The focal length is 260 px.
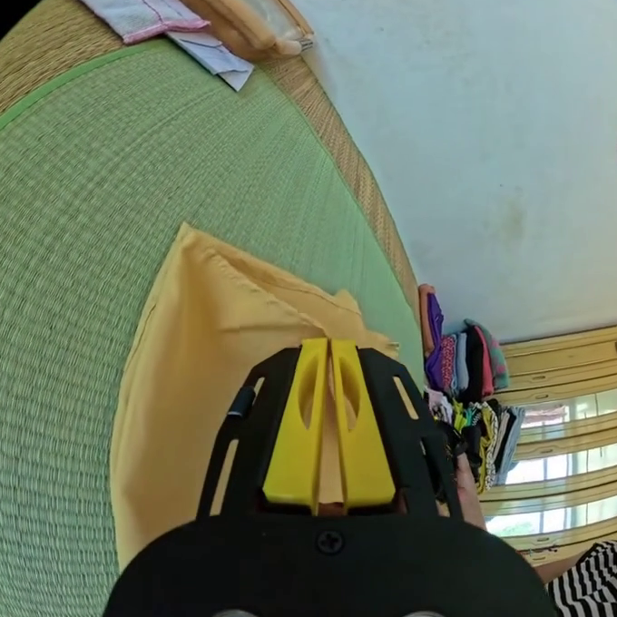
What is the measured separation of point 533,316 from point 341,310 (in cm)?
209.2

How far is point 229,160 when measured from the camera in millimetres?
291

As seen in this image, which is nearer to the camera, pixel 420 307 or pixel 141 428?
pixel 141 428

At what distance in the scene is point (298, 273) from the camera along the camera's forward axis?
377 mm

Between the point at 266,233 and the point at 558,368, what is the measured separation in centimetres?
265.6

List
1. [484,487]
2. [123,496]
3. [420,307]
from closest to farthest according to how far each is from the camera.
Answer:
[123,496]
[484,487]
[420,307]

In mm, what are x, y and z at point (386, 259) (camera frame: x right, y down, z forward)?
(263, -172, 858)

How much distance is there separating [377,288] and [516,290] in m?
1.361

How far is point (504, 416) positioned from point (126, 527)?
6.727ft

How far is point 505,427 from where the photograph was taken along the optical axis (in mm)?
1315

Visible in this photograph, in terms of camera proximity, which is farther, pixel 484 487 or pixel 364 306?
pixel 484 487

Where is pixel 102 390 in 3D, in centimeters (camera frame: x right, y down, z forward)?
(-14.0, 4.8, 13.4)

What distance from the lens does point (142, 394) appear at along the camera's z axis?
0.495 ft

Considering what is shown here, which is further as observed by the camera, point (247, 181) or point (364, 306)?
point (364, 306)

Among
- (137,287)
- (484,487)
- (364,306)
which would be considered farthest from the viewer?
(484,487)

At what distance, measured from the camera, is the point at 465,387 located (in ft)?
5.161

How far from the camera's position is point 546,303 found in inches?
54.77

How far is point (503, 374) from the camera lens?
151.5 cm

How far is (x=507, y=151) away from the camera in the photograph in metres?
0.690

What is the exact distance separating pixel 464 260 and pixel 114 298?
4.922 ft

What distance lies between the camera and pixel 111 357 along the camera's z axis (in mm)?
145

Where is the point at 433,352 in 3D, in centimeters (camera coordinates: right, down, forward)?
(65.9, 21.8, 124.0)

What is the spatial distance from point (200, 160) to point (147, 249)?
132 millimetres
